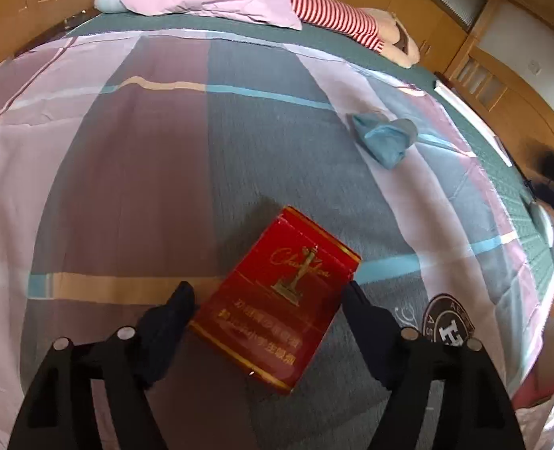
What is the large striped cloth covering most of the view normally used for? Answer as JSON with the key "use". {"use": "covering a bed"}
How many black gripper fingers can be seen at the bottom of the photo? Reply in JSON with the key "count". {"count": 2}
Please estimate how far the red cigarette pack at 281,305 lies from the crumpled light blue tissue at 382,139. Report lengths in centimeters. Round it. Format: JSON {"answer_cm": 20}
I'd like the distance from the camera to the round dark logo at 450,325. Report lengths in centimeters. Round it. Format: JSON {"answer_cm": 16}
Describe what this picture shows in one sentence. A black two-fingered gripper is positioned around a red box with gold markings on a striped bedspread, with a crumpled light blue item farther back and a red-and-white striped item near the far edge.
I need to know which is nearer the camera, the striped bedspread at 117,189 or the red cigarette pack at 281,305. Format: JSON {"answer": "red cigarette pack"}
